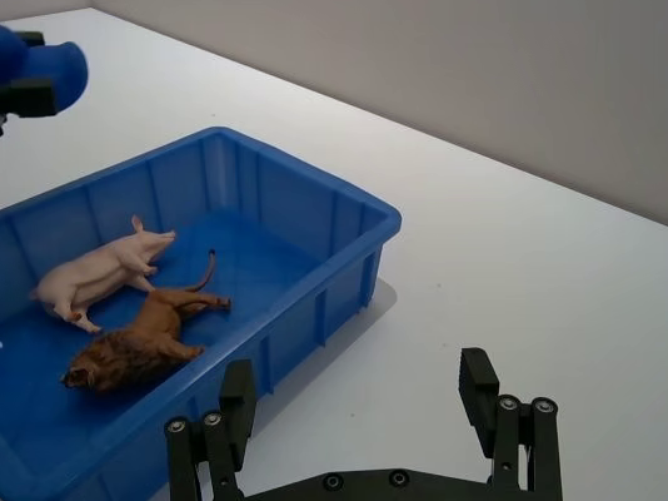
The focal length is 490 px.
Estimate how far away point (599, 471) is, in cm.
26.5
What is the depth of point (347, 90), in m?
0.616
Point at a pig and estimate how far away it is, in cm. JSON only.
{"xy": [101, 272], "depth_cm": 31.0}
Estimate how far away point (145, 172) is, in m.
0.344
